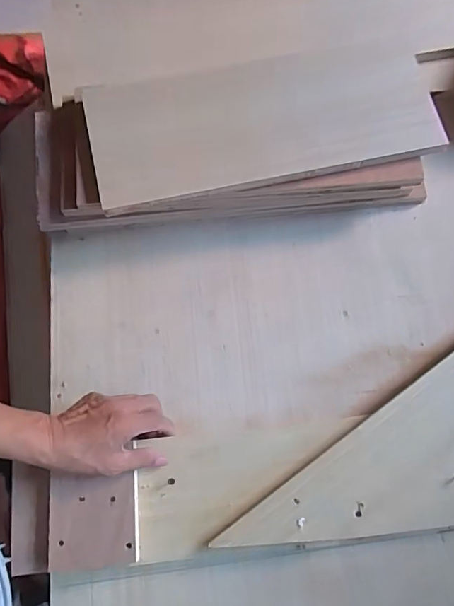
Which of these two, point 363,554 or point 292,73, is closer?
point 363,554

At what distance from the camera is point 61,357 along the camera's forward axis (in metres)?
0.643

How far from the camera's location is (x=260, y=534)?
0.517 metres

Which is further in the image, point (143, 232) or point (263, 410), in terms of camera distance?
point (143, 232)

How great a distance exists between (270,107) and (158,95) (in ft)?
0.509

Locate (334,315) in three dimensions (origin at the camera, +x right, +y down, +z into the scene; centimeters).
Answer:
(15.7, 1.9, 64.4)

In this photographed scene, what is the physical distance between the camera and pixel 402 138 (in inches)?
24.56

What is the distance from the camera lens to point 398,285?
2.141 feet

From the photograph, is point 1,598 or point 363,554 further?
point 363,554

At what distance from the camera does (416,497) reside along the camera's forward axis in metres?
0.536

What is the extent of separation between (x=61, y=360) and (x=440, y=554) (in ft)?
1.851

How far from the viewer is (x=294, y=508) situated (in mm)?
526

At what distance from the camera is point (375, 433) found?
0.556 metres

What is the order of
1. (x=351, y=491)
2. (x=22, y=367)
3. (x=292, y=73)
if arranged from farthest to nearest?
1. (x=22, y=367)
2. (x=292, y=73)
3. (x=351, y=491)

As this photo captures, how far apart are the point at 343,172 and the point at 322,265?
12.9cm

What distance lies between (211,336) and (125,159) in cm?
27.0

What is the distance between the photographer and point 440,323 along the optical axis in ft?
2.084

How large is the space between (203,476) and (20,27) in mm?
1914

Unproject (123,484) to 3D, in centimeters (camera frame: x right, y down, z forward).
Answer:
(-12.7, 22.4, 53.9)

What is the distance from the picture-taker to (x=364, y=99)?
0.644m

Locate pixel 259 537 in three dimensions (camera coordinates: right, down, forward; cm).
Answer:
(3.9, 28.4, 51.7)

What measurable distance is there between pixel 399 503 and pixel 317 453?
118 millimetres

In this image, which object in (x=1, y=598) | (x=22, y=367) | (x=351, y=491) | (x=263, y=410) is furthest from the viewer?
(x=22, y=367)
